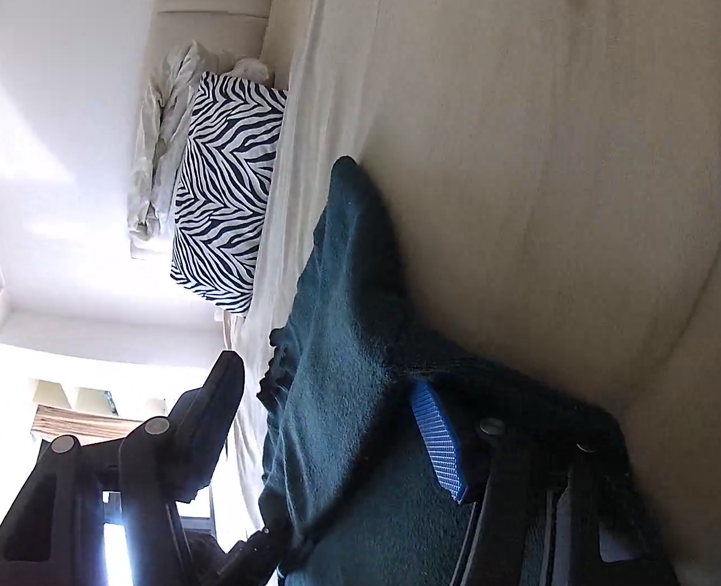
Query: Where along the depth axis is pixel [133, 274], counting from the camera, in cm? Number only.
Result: 187.3
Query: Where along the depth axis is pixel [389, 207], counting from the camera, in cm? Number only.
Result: 16.1
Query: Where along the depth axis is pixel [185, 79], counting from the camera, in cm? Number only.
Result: 62.5
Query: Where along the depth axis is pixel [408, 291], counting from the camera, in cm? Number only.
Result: 14.2
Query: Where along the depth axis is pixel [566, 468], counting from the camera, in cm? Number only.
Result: 6.7
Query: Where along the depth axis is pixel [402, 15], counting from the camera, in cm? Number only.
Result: 13.9
